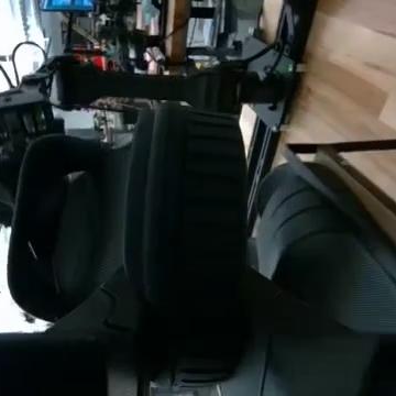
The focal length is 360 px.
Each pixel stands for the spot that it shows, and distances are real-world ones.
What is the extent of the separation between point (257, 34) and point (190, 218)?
2.163 ft

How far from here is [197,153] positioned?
0.278 feet

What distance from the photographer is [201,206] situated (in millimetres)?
80

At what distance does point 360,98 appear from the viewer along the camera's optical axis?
500 millimetres

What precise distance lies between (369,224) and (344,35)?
404 mm

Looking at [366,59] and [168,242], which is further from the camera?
[366,59]

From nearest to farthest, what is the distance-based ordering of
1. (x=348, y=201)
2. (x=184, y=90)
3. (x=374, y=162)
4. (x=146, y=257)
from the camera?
1. (x=146, y=257)
2. (x=348, y=201)
3. (x=374, y=162)
4. (x=184, y=90)

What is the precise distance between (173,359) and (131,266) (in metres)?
0.022

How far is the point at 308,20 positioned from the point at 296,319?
2.009ft

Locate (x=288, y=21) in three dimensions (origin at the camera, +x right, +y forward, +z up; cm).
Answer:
(14.0, 58.0, 27.7)

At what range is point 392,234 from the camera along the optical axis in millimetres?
208

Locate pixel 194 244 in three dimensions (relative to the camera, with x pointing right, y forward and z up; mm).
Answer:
(-1, 77, -10)

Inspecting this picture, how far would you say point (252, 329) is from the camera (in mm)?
68

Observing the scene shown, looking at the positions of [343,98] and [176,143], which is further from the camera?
[343,98]

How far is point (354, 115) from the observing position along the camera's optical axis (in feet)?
1.683

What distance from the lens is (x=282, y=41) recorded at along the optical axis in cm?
60.1

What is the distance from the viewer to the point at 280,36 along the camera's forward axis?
60.3 centimetres
